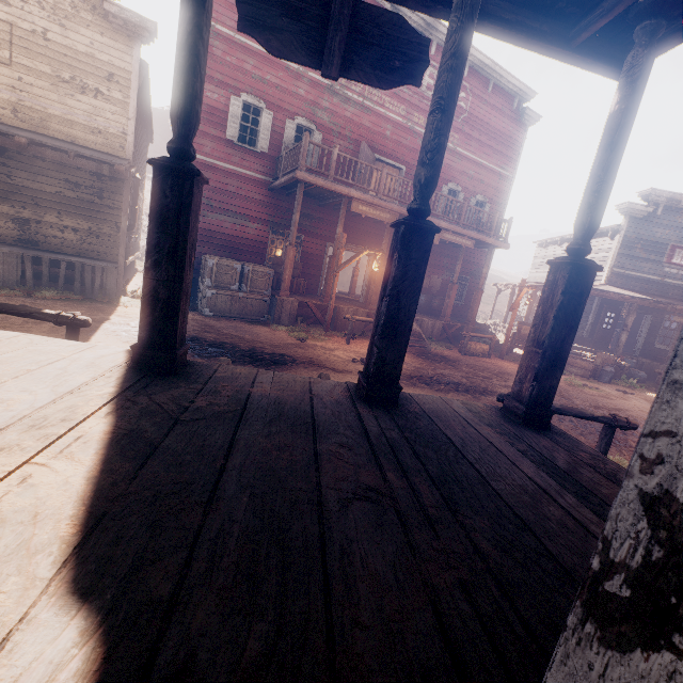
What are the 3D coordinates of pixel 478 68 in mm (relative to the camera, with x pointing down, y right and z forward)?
(-12557, 6315, 15727)

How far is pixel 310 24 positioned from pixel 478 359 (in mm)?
11916

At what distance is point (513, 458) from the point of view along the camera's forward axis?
8.44ft

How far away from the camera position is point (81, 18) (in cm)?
958

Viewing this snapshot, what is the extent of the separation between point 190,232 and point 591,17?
401 cm

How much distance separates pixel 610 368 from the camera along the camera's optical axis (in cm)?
1349

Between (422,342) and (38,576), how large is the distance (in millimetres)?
12595

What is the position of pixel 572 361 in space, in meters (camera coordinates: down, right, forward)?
(0.83, 9.66, 14.27)

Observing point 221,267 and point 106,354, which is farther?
point 221,267

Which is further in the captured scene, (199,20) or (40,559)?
(199,20)

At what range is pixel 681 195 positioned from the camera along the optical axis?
53.2 ft

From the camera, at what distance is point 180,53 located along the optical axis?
2.46 meters

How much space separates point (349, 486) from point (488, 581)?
28.7 inches

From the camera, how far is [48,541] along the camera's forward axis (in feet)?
3.85

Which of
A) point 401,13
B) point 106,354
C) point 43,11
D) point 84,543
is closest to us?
point 84,543

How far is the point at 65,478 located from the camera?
148 centimetres

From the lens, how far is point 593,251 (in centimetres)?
1858

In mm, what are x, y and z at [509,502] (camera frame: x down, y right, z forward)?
(936, 979, 1989)

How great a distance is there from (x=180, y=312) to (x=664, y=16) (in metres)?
4.76

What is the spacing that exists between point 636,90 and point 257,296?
32.5 ft

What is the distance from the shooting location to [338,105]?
13430 millimetres

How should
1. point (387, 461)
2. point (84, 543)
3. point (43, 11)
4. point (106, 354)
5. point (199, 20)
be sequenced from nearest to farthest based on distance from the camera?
point (84, 543)
point (387, 461)
point (199, 20)
point (106, 354)
point (43, 11)

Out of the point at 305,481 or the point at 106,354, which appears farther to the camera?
the point at 106,354
